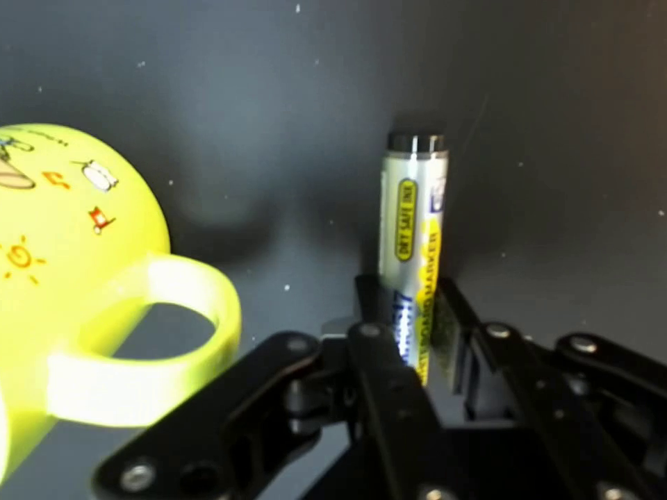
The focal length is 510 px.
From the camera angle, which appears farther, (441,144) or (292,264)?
(292,264)

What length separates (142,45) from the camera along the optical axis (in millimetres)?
158

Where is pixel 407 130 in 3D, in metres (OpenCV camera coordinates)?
(0.023, -0.038, 0.162)

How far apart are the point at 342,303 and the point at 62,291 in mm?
97

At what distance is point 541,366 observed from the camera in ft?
0.349

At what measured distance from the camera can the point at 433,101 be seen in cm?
15.9

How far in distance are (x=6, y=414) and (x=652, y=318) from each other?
0.193 meters

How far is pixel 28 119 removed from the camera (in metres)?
0.168

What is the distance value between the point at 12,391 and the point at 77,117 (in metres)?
0.104

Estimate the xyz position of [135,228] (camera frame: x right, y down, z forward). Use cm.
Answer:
(-6.0, -0.6, 15.1)

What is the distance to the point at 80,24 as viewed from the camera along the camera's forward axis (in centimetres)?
15.7

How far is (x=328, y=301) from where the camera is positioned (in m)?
0.185

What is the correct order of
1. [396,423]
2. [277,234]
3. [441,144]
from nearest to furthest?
1. [396,423]
2. [441,144]
3. [277,234]

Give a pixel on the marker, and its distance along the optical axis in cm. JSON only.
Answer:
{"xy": [413, 216], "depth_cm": 15.1}

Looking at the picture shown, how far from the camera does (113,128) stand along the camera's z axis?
168mm

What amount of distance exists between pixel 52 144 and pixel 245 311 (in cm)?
8.4

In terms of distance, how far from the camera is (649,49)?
151mm

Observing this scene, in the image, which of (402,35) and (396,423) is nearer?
(396,423)
